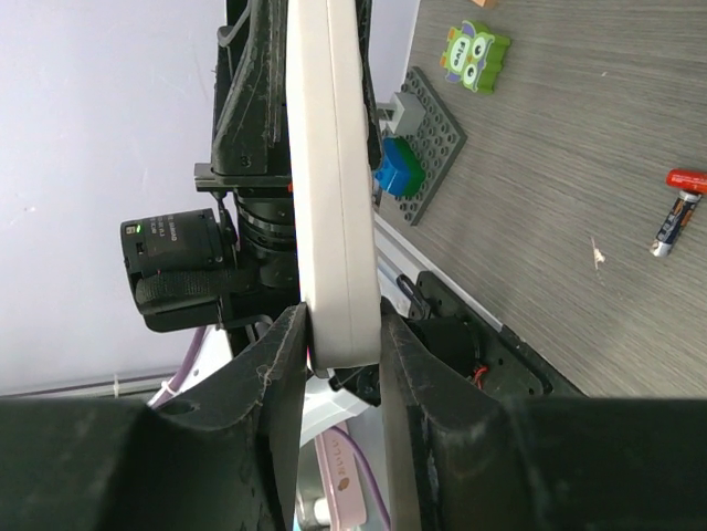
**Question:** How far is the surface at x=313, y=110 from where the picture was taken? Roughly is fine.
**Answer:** approximately 13 centimetres

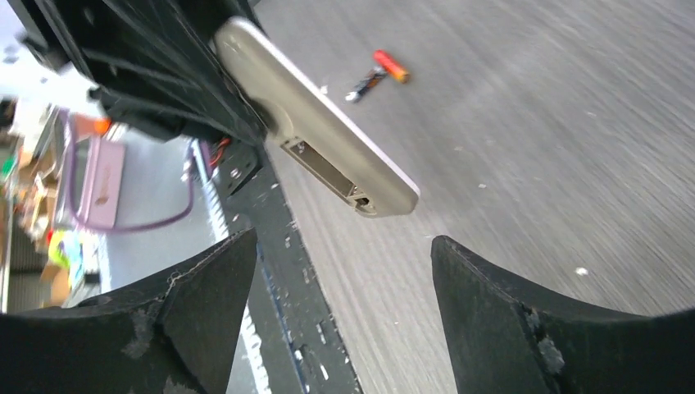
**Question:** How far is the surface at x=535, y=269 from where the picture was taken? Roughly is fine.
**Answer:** approximately 23 centimetres

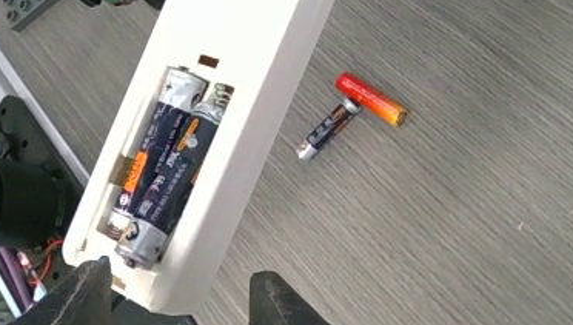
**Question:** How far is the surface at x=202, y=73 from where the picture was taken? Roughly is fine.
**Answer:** approximately 16 centimetres

